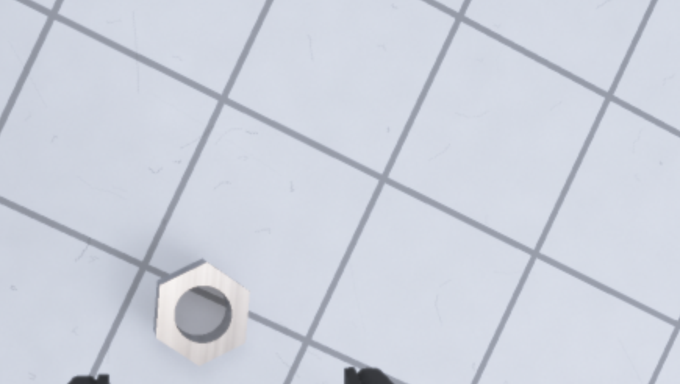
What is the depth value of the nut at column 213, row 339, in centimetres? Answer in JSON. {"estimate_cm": 18.9}
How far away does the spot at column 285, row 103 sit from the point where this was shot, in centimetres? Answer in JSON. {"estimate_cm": 20.1}
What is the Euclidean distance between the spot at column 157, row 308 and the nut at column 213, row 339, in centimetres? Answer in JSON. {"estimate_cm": 1.4}
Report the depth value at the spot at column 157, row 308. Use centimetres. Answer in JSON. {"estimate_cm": 18.8}
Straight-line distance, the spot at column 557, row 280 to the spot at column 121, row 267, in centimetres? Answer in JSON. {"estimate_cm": 10.2}
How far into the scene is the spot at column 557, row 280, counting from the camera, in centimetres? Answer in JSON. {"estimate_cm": 21.9}
